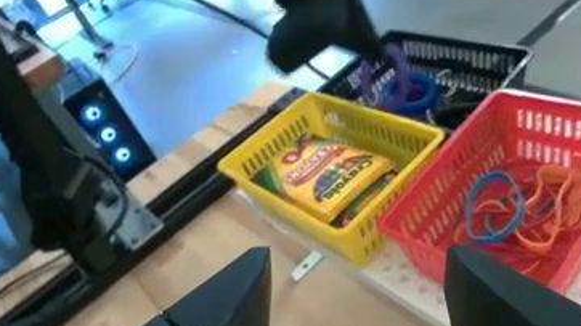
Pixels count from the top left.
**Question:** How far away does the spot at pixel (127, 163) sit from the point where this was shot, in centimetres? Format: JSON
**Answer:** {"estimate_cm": 246.7}

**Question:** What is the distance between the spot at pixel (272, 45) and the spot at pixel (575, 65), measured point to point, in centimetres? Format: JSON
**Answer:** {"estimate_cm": 200.4}

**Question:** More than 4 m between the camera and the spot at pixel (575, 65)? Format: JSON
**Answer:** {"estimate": false}

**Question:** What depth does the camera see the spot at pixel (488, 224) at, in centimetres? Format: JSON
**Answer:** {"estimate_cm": 34.3}

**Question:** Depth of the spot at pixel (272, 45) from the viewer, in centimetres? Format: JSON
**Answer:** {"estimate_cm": 38.0}

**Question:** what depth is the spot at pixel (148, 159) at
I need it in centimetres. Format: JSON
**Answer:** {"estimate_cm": 253.3}

